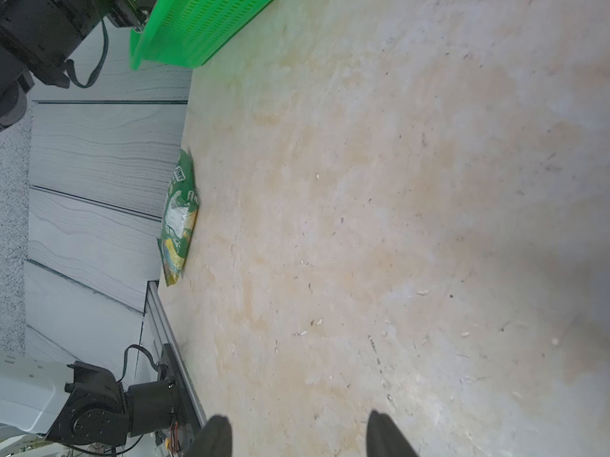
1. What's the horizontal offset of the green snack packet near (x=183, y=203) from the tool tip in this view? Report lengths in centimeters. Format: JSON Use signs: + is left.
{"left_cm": 18.2}
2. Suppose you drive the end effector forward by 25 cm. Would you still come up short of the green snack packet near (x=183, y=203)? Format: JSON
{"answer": true}
